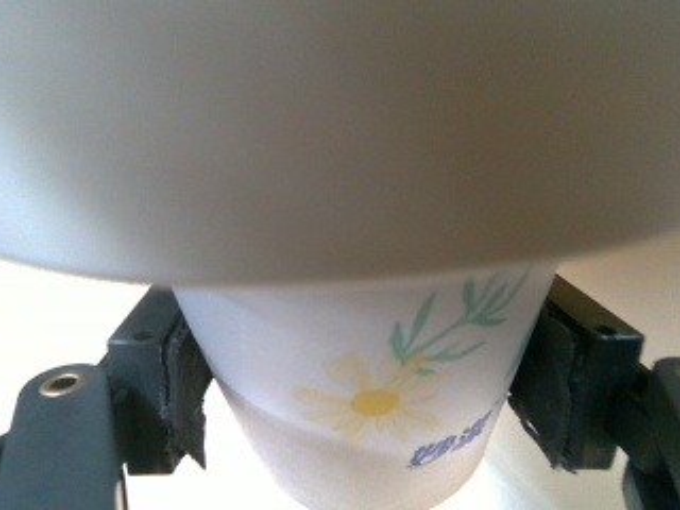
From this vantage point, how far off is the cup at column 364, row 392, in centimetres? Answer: ~6.3 cm.
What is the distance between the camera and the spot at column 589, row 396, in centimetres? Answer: ~7.3 cm.
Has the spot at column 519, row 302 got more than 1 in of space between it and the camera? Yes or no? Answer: Yes.
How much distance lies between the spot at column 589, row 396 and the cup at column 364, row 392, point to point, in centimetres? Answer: ~3.7 cm.
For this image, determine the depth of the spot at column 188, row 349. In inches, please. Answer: ~2.9 in.
